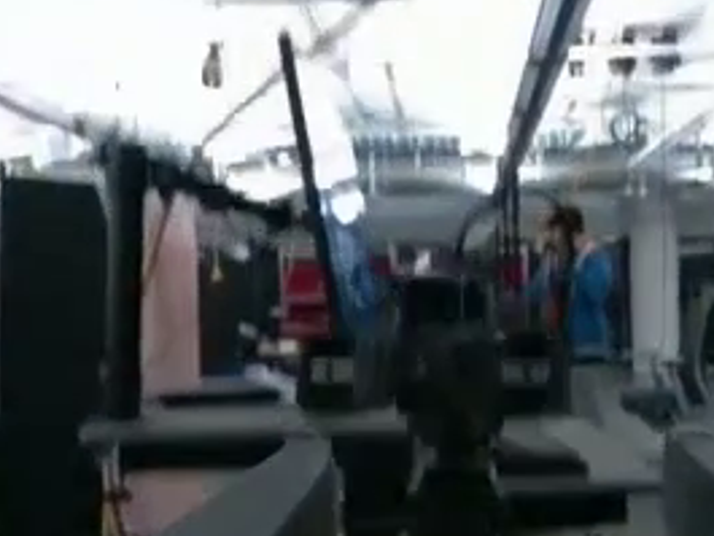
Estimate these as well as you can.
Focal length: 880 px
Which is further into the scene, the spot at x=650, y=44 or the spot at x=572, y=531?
The spot at x=650, y=44.
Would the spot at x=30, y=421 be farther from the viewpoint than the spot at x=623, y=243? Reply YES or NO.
NO
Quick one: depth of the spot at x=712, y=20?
16.9 feet, roughly.
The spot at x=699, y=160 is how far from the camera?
Close to 17.4 feet.
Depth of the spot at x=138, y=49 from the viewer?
The spot at x=138, y=49 sits about 17.4 feet away.
